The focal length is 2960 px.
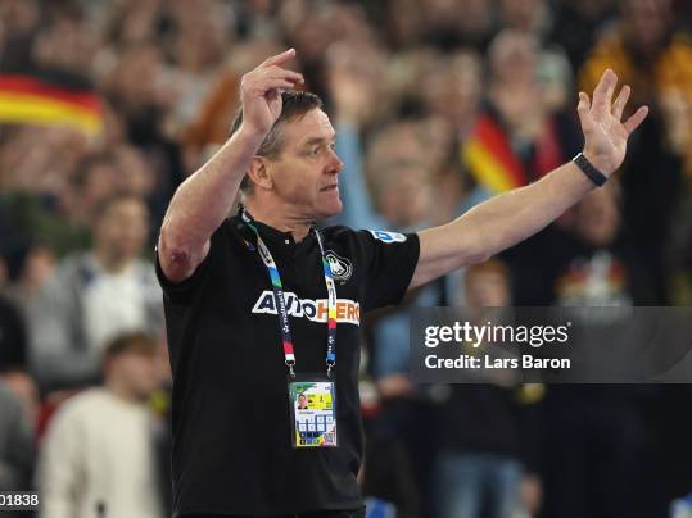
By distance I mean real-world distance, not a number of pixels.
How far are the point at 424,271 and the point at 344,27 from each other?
12.3 metres

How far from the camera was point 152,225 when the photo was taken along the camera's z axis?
17.6 m

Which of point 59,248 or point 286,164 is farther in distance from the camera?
point 59,248

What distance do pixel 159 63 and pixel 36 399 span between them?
20.2 feet

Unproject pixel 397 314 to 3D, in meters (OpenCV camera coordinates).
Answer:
(0.26, 0.29, 15.26)

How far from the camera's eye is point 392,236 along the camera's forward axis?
29.6 feet

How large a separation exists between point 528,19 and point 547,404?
695cm

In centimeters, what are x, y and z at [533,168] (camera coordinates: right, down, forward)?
(116, -56, 1832)

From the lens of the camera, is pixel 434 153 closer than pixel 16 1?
Yes

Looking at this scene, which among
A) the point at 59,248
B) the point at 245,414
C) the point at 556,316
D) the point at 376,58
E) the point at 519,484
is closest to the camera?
the point at 245,414

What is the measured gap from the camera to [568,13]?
2130cm

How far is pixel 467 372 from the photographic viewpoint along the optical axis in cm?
1038

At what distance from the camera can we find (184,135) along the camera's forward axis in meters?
19.7

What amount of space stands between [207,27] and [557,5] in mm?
2590

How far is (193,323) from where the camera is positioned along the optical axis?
801cm

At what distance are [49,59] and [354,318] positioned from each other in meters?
14.0

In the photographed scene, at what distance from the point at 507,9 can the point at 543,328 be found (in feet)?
38.3

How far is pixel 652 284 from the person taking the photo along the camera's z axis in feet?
52.3

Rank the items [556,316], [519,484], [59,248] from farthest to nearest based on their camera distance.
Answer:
[59,248] > [519,484] > [556,316]

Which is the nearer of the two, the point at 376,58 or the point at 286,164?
the point at 286,164

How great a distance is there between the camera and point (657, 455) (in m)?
13.8

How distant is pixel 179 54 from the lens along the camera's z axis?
21.8 metres

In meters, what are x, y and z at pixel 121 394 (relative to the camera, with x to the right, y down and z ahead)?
(-1.12, 0.68, 14.76)
